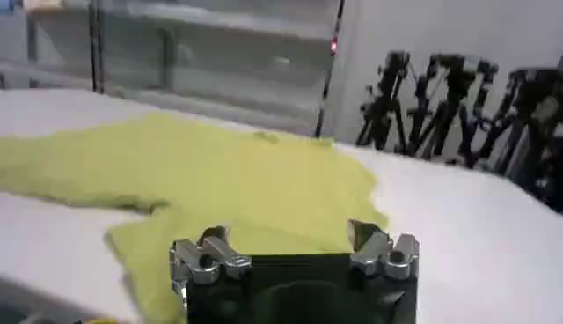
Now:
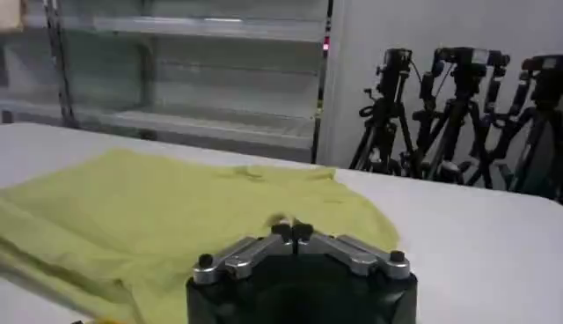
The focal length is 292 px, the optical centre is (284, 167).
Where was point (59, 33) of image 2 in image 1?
[98, 14]
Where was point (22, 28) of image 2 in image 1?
[62, 6]
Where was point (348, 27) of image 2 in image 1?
[356, 30]
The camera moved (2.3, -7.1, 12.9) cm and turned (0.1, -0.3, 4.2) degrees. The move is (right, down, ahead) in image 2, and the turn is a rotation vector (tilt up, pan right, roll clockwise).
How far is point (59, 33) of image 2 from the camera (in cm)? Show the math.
Match in image 1: (98, 14)
Lens distortion: small
Corrected for the turn = (98, 14) rotated by (-0.1, 0.3, -4.2) degrees = (90, 29)
Parallax in x = 90 - 59 = 31 px
Pixels from centre = 90 - 284 = -194 px
Depth = (focal length · move right - pixels from centre · move ahead) / parallax = (292 · 2.3 - (-194) · 12.9) / 31 = (671.6 - (-2502.6)) / 31 = 3174.2 / 31 = 102.4 cm
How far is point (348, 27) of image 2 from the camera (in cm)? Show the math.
Match in image 1: (356, 30)
Lens distortion: small
Corrected for the turn = (356, 30) rotated by (-0.1, 0.3, -4.2) degrees = (347, 25)
Parallax in y = 25 - 27 = -2 px, too small to triangulate
Depth by eye ≈ 138.0 cm
